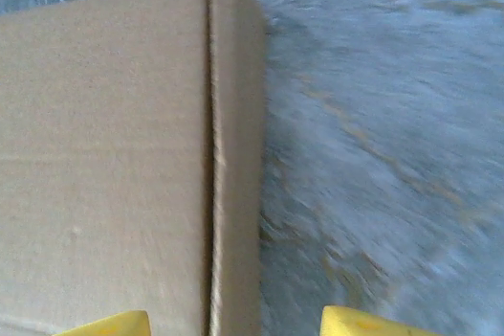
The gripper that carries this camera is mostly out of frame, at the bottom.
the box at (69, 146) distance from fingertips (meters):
0.078
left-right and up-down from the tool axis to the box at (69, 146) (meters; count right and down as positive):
(-0.054, -0.031)
